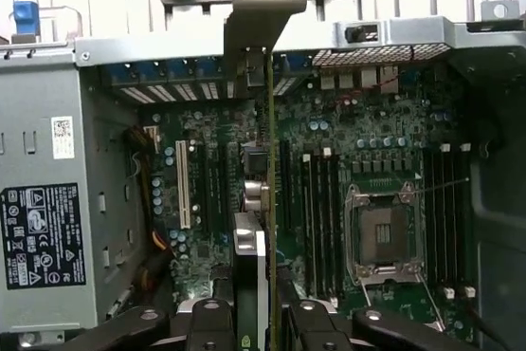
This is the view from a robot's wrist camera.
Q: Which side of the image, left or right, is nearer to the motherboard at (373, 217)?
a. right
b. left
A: a
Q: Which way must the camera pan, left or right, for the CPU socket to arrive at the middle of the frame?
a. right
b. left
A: a
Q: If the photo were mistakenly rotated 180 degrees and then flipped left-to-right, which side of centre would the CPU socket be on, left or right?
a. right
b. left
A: a
